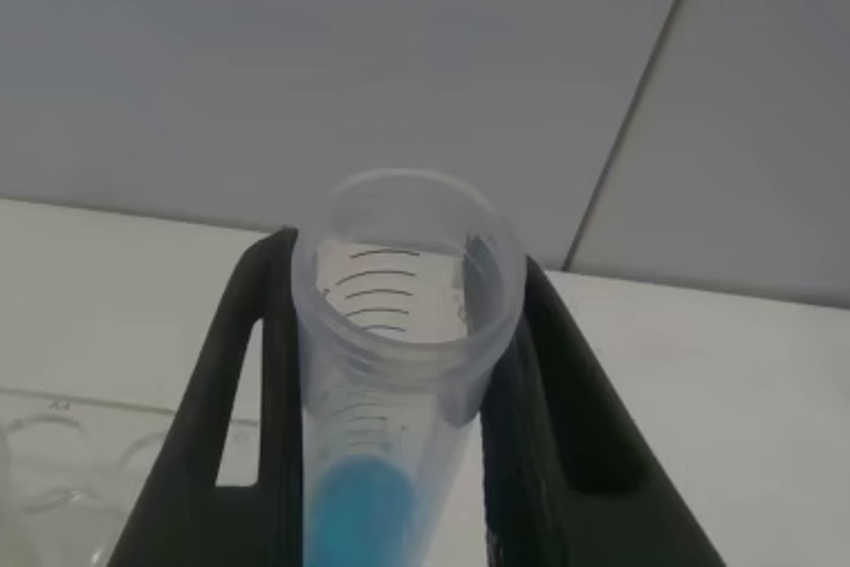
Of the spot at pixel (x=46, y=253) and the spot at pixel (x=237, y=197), the spot at pixel (x=237, y=197) is higher.
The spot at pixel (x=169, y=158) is 4.0 cm above the tabletop.
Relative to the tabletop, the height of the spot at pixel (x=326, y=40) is 11.0 cm.
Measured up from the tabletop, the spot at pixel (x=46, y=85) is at 7.2 cm.
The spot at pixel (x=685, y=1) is 14.6 cm above the tabletop.
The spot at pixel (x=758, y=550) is 0.0 cm above the tabletop.
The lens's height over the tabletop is 24.4 cm.
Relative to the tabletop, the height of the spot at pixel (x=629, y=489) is 17.8 cm.
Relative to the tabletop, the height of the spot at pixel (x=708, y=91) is 11.0 cm.
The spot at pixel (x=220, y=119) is 6.5 cm above the tabletop.
